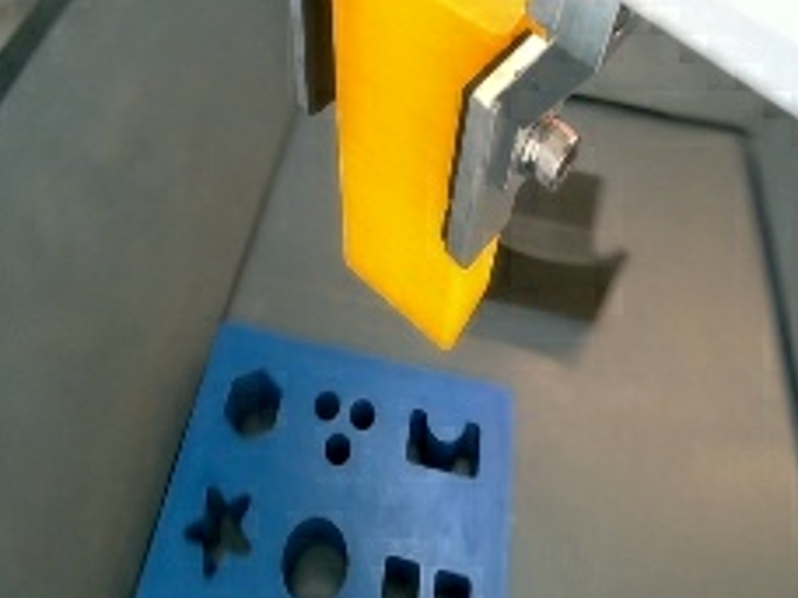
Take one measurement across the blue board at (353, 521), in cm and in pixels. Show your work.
Actual size ≈ 22.9 cm
Opposite edges: (161, 515), (504, 526)
Size in pixels = sqrt((504 - 161)^2 + (526 - 515)^2) = 343 px
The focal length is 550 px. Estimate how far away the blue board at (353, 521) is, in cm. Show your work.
Distance from the camera = focal length * actual size / size in pixels = 550 * 22.9 / 343 = 36.7 cm
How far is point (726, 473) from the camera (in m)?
0.43
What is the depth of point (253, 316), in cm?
49.6
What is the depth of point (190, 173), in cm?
48.9
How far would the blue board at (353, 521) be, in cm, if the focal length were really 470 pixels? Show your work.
Distance from the camera = focal length * actual size / size in pixels = 470 * 22.9 / 343 = 31.4 cm
